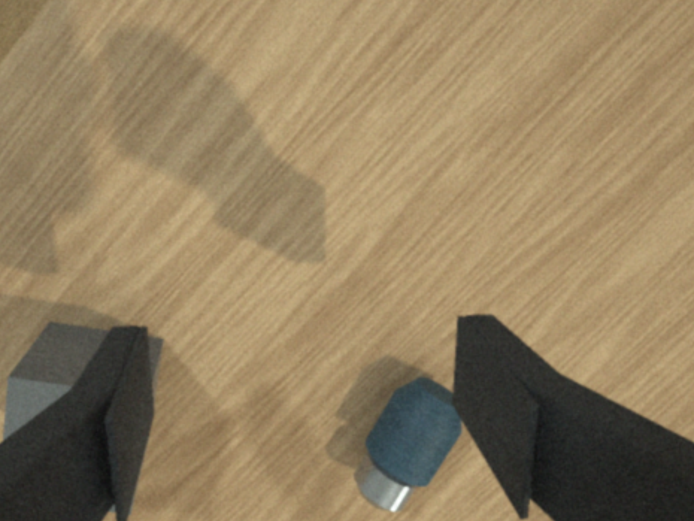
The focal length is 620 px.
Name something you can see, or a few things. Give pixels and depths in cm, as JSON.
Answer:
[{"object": "plug", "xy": [408, 444], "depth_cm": 18.4}]

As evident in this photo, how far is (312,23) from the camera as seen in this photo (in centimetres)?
16.5

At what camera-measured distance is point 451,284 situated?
0.637 feet

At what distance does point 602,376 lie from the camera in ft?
0.695

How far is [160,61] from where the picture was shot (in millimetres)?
160

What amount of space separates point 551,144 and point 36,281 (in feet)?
0.505

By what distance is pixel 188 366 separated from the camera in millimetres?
188

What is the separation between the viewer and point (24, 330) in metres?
0.176

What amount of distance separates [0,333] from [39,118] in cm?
6.7

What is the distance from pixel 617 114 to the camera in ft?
0.613

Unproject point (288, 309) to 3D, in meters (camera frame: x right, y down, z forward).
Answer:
(-0.018, 0.015, 0.188)

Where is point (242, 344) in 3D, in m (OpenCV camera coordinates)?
(-0.032, 0.026, 0.189)

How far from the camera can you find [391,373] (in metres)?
0.200
